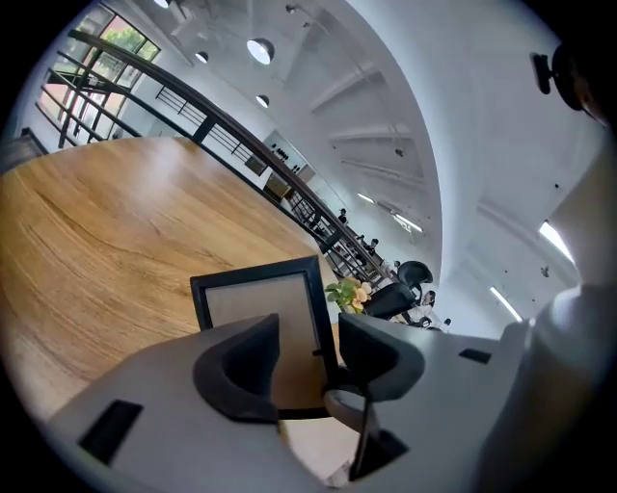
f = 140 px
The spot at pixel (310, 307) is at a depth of 9 cm.
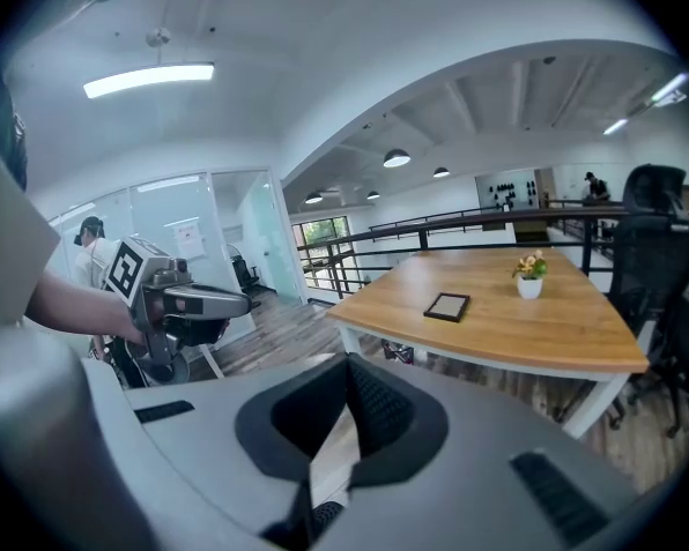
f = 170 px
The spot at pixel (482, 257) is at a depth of 85 cm.
